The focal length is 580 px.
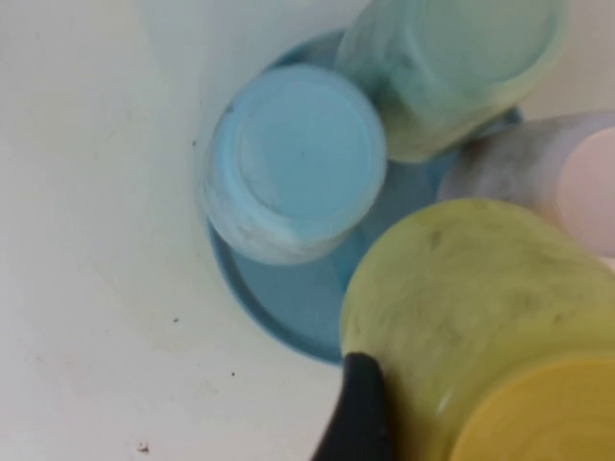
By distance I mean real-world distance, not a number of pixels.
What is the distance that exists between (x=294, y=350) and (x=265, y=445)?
0.059 meters

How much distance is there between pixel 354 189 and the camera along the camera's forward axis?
0.205 meters

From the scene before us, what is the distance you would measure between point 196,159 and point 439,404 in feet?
0.855

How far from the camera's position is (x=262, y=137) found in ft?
0.646

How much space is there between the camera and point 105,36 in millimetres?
333

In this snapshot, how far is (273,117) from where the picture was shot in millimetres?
197

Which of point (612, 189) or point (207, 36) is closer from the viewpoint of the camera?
point (612, 189)

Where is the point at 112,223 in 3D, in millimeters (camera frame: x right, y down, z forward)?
(-109, -11, 333)

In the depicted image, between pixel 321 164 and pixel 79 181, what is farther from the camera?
pixel 79 181

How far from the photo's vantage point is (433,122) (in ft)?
0.739

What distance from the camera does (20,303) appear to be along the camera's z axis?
1.088ft

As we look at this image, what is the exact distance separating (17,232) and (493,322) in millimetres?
299

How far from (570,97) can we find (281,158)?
0.756ft

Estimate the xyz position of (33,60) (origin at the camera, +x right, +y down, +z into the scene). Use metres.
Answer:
(-0.152, -0.102, 0.329)

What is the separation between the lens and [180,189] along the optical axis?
0.335 m

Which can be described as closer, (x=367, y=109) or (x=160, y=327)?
(x=367, y=109)

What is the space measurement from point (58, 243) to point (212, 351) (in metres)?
0.107

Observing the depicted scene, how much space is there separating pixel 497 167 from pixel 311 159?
0.086 meters

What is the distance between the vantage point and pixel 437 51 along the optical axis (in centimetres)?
20.3

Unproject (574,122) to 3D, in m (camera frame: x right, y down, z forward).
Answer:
(0.100, -0.045, 0.220)

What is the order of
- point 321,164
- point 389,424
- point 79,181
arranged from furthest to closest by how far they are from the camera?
point 79,181, point 321,164, point 389,424

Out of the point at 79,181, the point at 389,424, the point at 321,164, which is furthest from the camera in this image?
the point at 79,181

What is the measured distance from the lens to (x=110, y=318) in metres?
0.335
